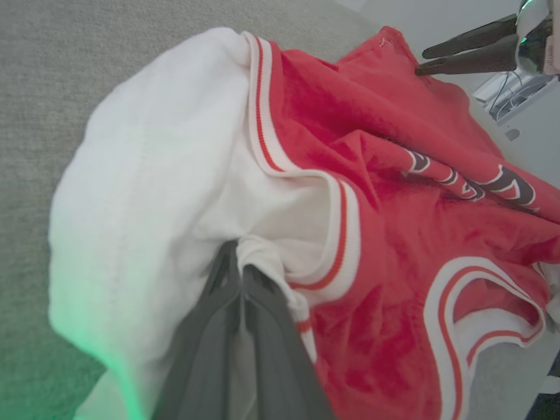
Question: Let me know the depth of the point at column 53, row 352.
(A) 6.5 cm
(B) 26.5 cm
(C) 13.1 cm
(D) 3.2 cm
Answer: A

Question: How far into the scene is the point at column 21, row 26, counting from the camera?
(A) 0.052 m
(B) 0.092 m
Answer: B

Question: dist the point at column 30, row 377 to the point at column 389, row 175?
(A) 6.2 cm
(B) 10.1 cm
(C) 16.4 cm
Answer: C

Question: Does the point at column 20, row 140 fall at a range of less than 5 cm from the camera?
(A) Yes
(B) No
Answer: B

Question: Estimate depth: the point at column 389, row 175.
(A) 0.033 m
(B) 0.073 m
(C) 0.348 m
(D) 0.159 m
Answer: D

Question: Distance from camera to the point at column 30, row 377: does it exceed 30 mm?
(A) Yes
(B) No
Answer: A

